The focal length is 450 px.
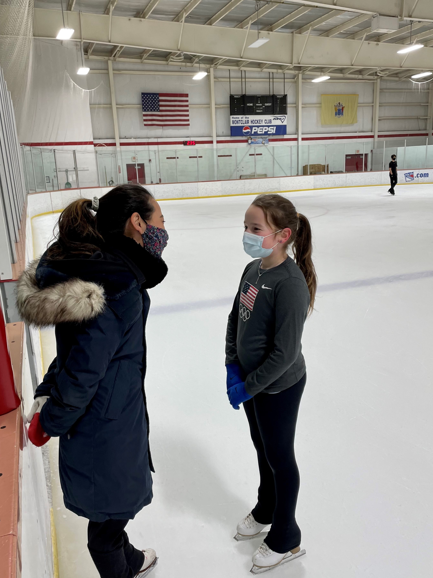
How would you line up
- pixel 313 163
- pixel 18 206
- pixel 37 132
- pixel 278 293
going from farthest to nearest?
pixel 313 163
pixel 37 132
pixel 18 206
pixel 278 293

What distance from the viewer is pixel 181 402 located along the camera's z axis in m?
2.67

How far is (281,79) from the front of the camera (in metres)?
23.5

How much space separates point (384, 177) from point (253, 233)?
2212cm

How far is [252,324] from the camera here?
1.54m

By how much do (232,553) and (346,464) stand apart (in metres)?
0.72

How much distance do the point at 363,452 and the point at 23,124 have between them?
49.0ft

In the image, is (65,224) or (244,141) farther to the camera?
(244,141)

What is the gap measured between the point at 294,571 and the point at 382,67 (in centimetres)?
2227

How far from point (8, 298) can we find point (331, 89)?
26280 mm

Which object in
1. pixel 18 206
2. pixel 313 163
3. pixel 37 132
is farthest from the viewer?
pixel 313 163

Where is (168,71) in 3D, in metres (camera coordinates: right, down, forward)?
(-2.25, -10.21, 21.33)

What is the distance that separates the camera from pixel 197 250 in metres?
7.06

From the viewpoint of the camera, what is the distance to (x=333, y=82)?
24.9m

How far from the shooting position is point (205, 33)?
16111 millimetres

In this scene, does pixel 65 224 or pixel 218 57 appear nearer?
pixel 65 224

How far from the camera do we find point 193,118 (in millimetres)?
22293

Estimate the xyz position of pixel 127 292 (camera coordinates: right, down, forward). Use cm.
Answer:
(-22, 1, 109)

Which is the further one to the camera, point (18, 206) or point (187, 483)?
point (18, 206)

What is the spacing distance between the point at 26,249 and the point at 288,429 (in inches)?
132

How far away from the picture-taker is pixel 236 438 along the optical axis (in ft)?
7.56

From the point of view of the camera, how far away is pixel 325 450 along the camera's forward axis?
218cm

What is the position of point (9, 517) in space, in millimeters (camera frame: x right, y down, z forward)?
(-356, 392, 763)
